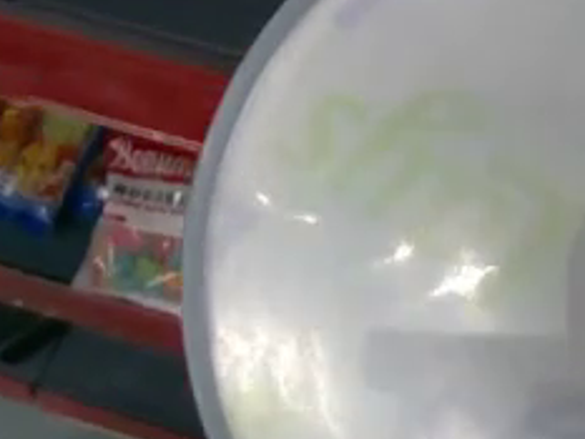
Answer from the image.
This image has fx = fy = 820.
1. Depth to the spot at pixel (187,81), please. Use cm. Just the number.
36.7
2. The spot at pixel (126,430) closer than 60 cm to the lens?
no
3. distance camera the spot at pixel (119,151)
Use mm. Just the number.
834
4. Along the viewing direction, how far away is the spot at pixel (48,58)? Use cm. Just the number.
39.6
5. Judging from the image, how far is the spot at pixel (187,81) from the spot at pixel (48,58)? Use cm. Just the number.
6.9
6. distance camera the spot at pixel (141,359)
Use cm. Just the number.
120.9
